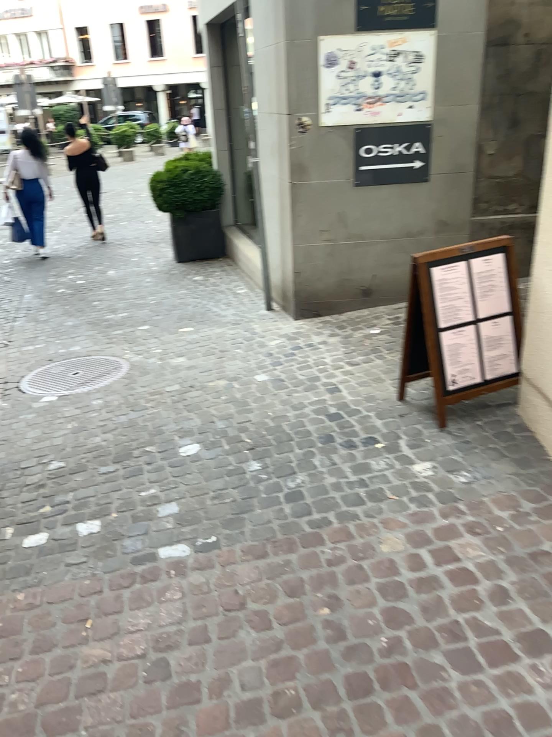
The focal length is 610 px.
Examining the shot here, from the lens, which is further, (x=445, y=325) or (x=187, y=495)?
(x=445, y=325)

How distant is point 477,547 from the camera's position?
2207 mm

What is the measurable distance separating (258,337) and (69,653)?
2942 millimetres

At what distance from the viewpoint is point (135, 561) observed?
2.31m

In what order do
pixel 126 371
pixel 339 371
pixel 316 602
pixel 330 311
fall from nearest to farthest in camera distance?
1. pixel 316 602
2. pixel 339 371
3. pixel 126 371
4. pixel 330 311

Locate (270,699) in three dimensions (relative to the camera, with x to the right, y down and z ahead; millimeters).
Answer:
(-12, 934, 1688)

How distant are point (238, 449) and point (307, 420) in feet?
1.39

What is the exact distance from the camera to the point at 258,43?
441 centimetres

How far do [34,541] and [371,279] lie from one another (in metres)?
3.27

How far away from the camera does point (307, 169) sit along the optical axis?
14.8 ft

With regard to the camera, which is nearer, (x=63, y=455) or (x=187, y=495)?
(x=187, y=495)

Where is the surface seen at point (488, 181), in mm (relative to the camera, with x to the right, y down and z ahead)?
(1582, -1322, 4527)

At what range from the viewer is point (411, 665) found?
1755mm

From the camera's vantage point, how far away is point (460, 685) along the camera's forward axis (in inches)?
66.1

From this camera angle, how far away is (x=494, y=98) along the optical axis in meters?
4.29

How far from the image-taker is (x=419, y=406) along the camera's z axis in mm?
3244

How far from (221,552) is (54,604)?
2.00ft

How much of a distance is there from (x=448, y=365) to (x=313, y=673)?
1.68m

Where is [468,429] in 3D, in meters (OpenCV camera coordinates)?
(0.94, 0.33, 2.98)

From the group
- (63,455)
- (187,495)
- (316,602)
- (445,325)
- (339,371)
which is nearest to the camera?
(316,602)

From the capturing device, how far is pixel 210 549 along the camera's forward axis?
7.69 feet

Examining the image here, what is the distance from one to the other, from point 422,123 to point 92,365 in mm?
2942

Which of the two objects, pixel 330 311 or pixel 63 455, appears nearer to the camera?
pixel 63 455
